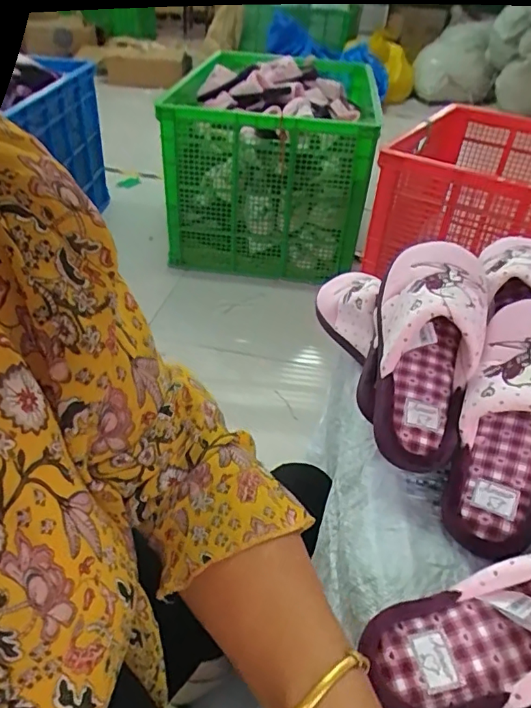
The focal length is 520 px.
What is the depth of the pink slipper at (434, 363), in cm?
48.6
